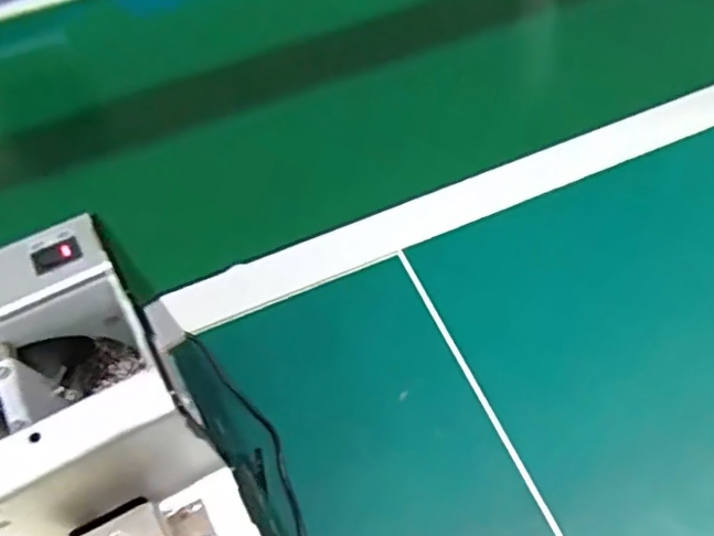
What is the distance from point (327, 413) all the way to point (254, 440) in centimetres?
4.7

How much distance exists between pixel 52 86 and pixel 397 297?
23.83 inches

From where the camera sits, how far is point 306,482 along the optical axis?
0.41 m

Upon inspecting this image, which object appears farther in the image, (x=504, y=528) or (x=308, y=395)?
(x=308, y=395)

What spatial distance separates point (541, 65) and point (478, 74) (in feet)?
0.20

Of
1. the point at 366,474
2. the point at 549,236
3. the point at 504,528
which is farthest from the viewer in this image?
the point at 549,236

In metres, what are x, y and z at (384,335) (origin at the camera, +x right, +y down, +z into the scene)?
(0.021, 0.047, 0.465)

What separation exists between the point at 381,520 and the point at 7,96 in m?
0.69

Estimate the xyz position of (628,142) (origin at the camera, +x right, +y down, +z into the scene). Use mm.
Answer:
(220, -100, 540)

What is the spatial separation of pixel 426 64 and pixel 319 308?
0.969 feet

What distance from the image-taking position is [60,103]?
93.4 cm

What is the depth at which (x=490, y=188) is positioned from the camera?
0.53m

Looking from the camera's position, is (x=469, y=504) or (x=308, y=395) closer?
(x=469, y=504)

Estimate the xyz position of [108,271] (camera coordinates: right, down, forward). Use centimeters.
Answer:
(-11.0, 0.4, 34.1)

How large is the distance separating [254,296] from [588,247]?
248mm

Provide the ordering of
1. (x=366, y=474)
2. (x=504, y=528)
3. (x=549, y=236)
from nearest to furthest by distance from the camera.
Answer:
(x=504, y=528) → (x=366, y=474) → (x=549, y=236)

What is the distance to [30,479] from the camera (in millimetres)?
290

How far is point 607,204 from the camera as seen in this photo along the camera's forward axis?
0.52 m

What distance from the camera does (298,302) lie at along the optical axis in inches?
19.68

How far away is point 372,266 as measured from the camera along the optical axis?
1.670 feet

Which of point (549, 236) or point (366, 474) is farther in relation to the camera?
point (549, 236)

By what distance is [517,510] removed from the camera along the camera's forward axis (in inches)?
14.86

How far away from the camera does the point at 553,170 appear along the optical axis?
53.5 cm
